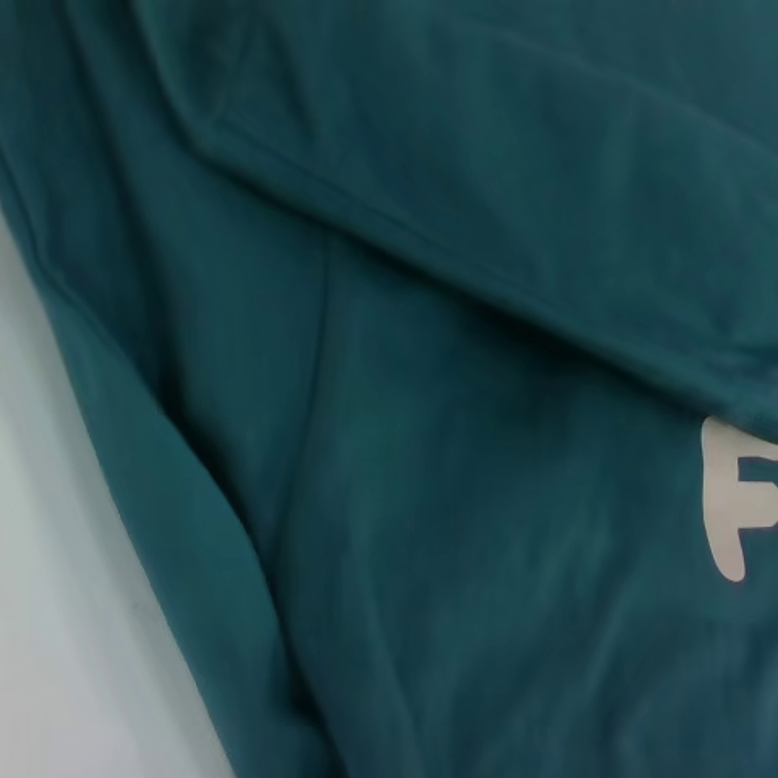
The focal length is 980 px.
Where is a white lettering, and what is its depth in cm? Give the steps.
Position in the image: (738, 519)
Endpoints: (739, 431), (739, 582)
Size in the image = 582 - 431 = 151 px
Physical size ≈ 4.4 cm
Depth = focal length * physical size / size in the image = 980 * 4.4 / 151 = 28.6 cm
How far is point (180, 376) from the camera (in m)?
0.21
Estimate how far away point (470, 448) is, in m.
0.24
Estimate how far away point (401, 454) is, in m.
0.23
